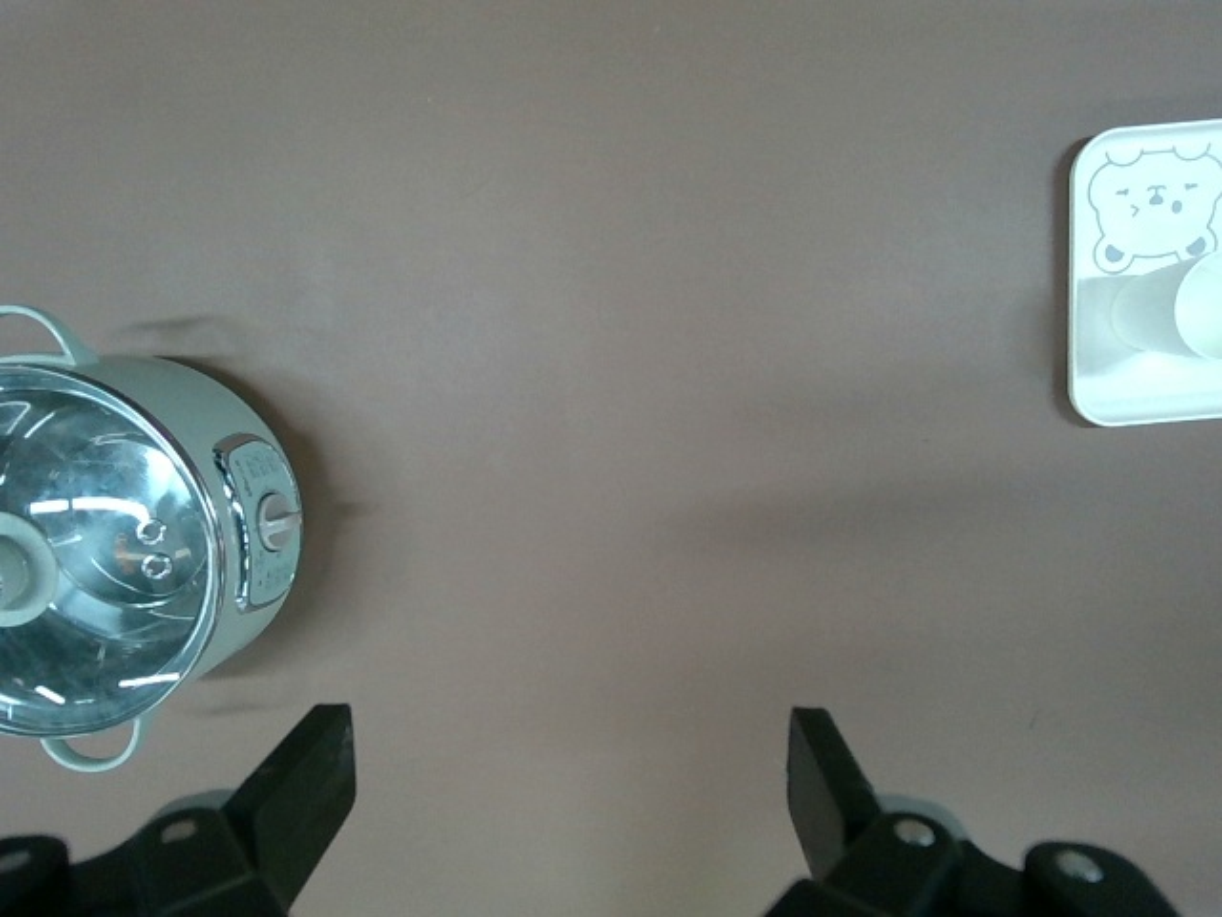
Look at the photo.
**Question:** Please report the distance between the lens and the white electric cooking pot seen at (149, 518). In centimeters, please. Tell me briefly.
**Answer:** Estimated at 53.2 cm.

